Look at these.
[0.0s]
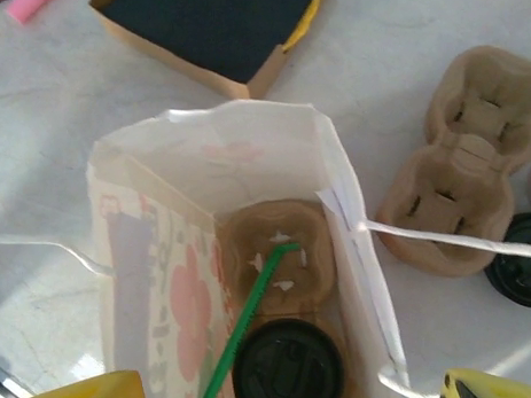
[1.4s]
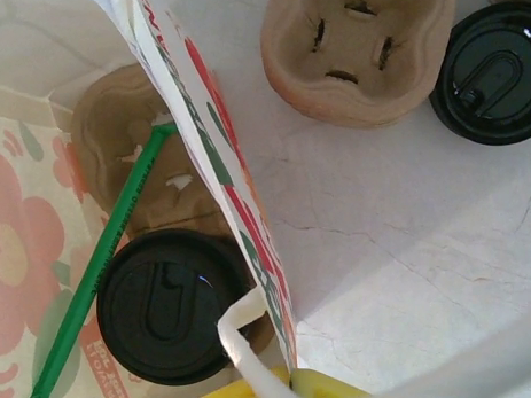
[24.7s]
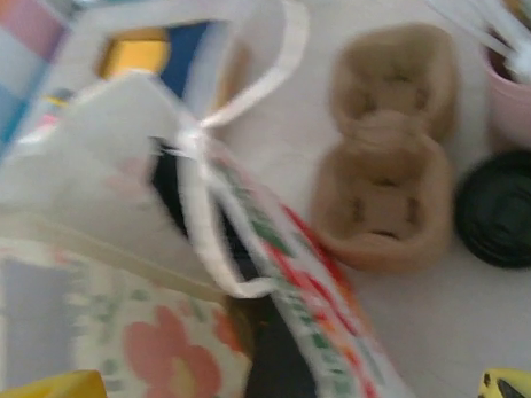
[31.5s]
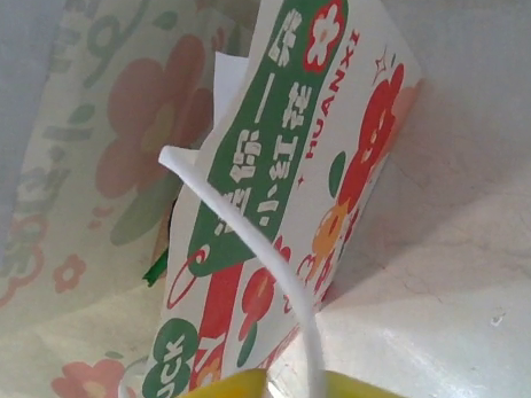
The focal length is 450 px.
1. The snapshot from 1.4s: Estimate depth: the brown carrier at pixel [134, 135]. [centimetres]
34.9cm
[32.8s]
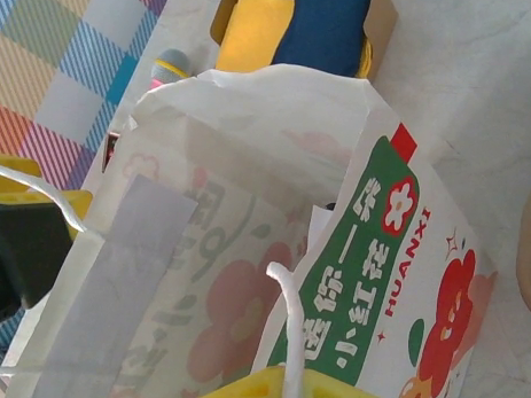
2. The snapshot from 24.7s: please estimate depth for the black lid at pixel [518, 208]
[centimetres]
34.5cm
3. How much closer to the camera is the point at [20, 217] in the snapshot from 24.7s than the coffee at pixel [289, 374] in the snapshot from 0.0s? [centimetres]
8.3cm
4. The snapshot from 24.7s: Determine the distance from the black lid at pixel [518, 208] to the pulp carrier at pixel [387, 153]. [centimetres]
11.2cm
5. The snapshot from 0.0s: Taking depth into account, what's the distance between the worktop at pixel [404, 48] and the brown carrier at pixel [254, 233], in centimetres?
27.6cm
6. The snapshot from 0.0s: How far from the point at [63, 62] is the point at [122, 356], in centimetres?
44.7cm
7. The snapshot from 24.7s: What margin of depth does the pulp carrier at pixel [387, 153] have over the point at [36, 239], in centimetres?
10.5cm
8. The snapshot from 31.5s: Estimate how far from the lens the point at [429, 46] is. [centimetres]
33.8cm
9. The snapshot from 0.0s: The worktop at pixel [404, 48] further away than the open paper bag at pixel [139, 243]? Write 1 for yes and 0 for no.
1
